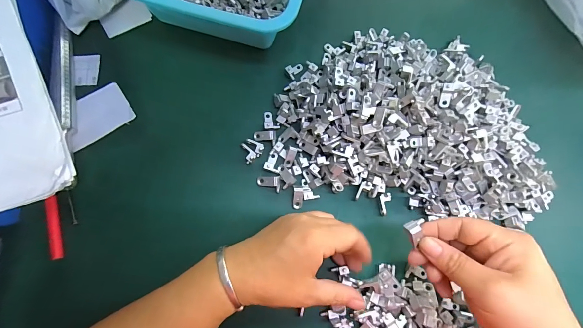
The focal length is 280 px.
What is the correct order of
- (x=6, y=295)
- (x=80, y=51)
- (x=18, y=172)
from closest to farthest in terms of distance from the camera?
(x=18, y=172), (x=6, y=295), (x=80, y=51)

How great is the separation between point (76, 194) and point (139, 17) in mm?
214

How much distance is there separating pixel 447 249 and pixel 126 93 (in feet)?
1.155

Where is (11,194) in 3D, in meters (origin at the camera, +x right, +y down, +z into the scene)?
(-0.197, 0.022, 0.194)

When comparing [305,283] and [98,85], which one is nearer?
[305,283]

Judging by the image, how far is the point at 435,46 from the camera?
1.170ft

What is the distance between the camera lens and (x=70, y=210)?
27.5cm

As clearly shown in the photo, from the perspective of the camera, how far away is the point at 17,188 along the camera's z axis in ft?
0.639

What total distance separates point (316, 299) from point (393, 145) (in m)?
0.162

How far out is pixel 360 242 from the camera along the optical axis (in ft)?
0.781

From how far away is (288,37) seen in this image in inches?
13.40

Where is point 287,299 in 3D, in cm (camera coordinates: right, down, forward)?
(-0.3, 10.6, 21.5)

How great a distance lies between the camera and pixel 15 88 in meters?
0.203

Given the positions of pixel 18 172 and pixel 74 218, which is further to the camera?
pixel 74 218

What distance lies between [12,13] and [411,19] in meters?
0.416

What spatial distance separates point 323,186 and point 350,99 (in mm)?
98

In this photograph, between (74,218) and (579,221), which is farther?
(579,221)

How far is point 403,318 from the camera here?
265mm

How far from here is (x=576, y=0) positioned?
0.329 metres

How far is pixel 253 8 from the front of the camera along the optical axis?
28.0 centimetres

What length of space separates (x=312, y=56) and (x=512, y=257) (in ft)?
0.900

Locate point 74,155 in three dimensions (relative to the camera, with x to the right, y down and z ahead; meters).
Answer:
(-0.221, -0.008, 0.281)

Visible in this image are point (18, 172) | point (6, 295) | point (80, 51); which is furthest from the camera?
point (80, 51)
